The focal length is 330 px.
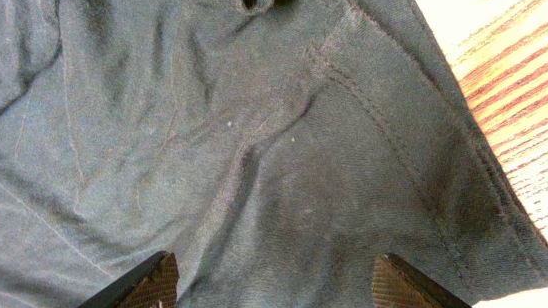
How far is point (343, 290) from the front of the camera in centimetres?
14.4

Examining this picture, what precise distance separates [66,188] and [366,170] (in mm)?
185

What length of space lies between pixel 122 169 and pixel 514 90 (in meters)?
0.177

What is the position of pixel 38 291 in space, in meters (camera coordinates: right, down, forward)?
(-0.189, 0.110, 0.259)

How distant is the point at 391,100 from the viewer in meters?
0.112

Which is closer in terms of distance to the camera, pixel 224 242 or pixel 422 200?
pixel 422 200

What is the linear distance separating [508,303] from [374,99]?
89 mm

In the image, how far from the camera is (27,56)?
18.1 centimetres

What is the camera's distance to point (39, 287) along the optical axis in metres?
0.256

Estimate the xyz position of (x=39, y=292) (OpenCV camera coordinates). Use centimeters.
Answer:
(-18.8, 11.1, 25.9)

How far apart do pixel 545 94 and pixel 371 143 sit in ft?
0.173

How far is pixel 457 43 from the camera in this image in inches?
3.95

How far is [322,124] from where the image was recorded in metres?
0.125

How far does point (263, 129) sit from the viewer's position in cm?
13.6

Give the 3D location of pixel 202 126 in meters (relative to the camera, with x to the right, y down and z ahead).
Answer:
(-0.032, -0.013, 0.148)

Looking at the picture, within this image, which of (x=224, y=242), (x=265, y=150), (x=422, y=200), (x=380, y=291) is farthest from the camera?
(x=224, y=242)

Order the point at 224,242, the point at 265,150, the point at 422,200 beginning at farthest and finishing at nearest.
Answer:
the point at 224,242 → the point at 265,150 → the point at 422,200

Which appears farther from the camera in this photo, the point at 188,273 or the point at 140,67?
the point at 188,273

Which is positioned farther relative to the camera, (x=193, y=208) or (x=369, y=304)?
(x=193, y=208)

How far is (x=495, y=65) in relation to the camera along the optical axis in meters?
0.098

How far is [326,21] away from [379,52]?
0.071 ft

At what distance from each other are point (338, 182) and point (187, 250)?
0.095 m

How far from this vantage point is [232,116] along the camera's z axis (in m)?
0.140
